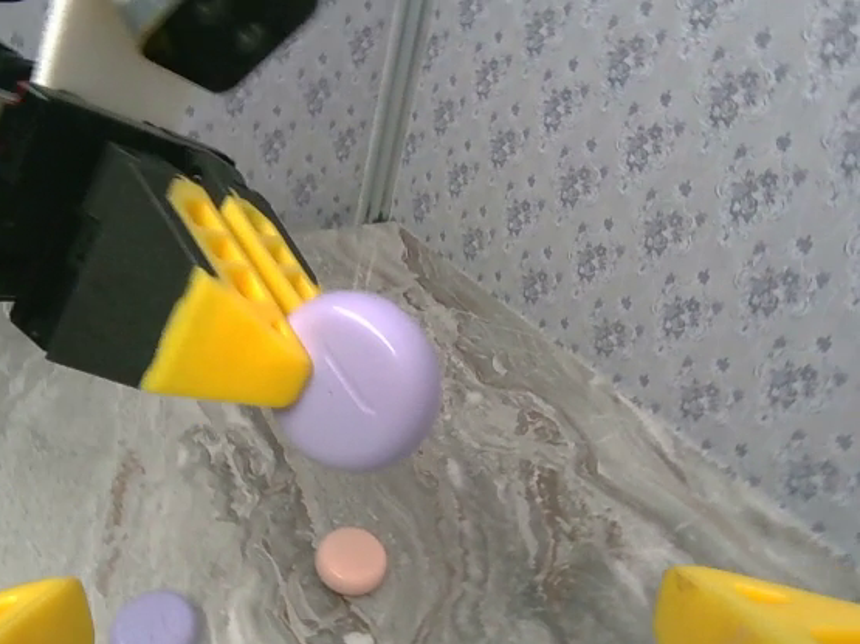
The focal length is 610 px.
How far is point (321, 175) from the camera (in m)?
0.881
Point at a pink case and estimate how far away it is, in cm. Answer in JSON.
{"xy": [352, 562], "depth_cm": 40.6}
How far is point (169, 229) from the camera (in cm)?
14.4
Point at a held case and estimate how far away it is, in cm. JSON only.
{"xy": [361, 380], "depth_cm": 15.3}
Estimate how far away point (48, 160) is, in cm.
14.9
